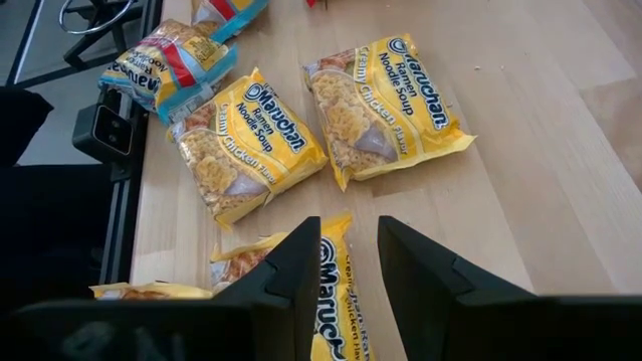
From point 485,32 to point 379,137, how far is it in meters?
0.175

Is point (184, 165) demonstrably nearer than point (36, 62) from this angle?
Yes

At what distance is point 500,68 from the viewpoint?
0.308 m

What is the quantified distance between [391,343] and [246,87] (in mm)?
265

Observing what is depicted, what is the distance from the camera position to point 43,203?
0.615m

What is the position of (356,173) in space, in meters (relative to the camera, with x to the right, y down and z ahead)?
(0.029, -0.006, 0.271)

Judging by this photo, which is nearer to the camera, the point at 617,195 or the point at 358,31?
the point at 617,195

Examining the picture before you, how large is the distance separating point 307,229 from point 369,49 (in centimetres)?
25.7

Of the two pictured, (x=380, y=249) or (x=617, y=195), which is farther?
(x=617, y=195)

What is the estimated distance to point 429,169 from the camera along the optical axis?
0.282m

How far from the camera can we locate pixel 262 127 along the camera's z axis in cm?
30.4

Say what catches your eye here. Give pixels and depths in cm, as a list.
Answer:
- yellow packet [337, 295]: 22.1 cm

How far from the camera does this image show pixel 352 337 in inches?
8.43

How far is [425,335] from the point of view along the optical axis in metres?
0.072

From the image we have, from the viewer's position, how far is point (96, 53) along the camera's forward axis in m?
1.824

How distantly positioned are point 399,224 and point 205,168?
0.231 meters

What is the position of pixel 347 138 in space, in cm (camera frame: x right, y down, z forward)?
(2.2, -3.5, 27.2)

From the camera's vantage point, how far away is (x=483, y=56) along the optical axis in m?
0.317
